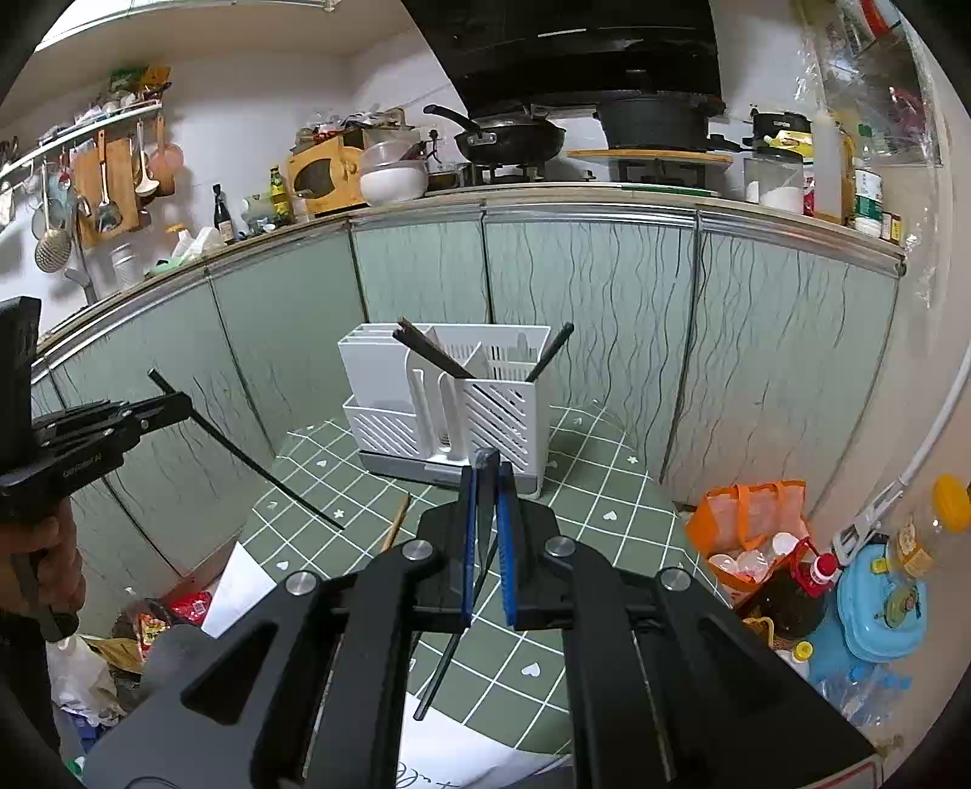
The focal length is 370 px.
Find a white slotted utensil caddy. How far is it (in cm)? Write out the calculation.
Location: (419, 423)
Edges: (442, 483), (445, 324)
Apparent span = sqrt((445 - 442)^2 + (483 - 324)^2) = 159 px
Physical span ≈ 18.9 cm
Distance from the camera = focal length * physical span / apparent span = 370 * 18.9 / 159 = 44.0 cm
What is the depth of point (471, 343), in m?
0.430
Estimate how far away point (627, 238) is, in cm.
61.6
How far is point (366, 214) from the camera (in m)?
0.915
